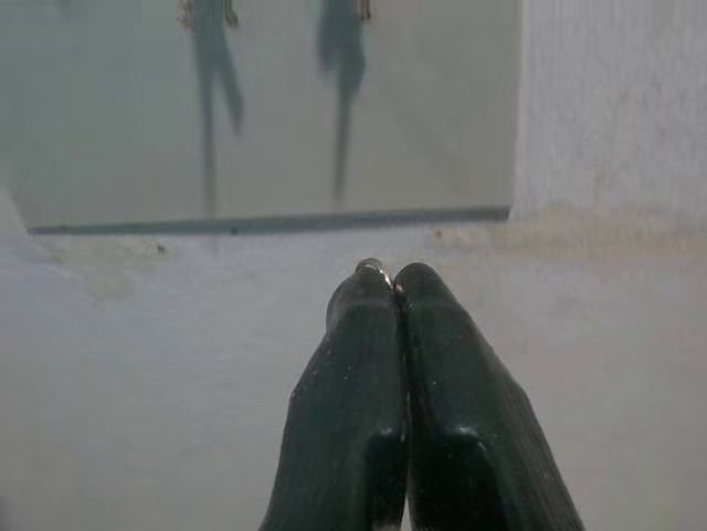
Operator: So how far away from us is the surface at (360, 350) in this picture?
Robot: The camera is 66 millimetres from the surface at (360, 350).
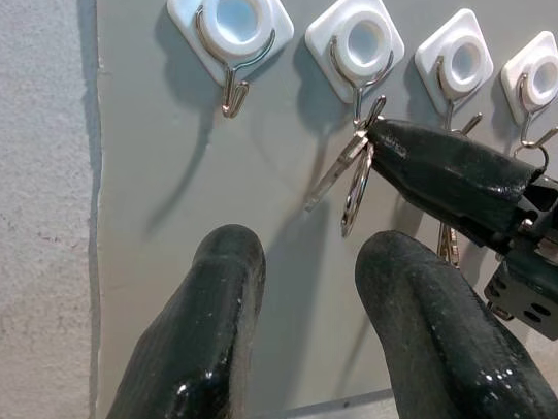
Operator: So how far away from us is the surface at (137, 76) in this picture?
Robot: The camera is 164 millimetres from the surface at (137, 76).
